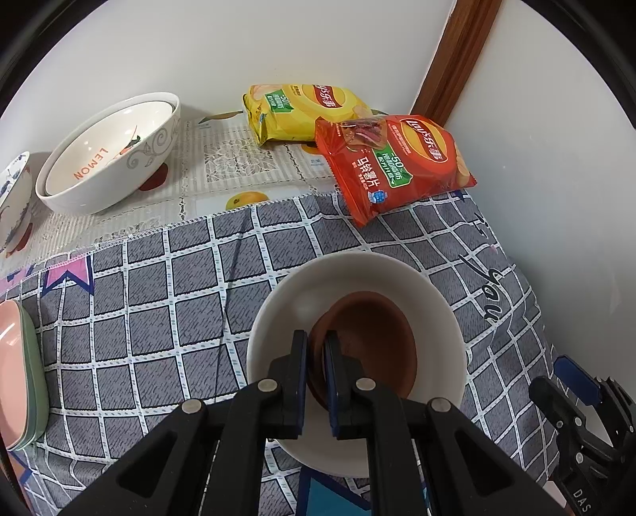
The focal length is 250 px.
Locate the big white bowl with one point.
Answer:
[107, 153]

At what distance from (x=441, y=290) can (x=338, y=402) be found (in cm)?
16.7

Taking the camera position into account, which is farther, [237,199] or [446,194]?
[446,194]

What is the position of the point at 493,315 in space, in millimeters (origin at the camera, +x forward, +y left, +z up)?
(184, -170, -38)

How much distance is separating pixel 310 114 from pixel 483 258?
0.254m

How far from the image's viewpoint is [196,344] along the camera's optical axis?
5.90 inches

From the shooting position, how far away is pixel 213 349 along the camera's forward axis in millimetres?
151

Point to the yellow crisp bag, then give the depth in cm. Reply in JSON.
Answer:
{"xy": [301, 113], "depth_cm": 23.2}

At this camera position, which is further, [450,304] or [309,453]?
[450,304]

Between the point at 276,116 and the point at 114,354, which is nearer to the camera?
the point at 114,354

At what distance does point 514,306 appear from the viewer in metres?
0.194

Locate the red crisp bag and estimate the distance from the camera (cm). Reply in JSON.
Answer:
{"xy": [397, 167], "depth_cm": 20.0}

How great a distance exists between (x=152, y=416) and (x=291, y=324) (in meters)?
0.123

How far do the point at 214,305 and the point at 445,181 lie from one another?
0.255 metres

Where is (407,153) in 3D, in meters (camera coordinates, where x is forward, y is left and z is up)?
(0.208, -0.092, 0.121)

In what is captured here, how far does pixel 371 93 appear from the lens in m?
0.350

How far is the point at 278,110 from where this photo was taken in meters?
0.222

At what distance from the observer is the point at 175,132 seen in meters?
0.187

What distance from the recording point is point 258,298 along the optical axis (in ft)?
0.574

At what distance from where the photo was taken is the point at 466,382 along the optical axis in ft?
0.544
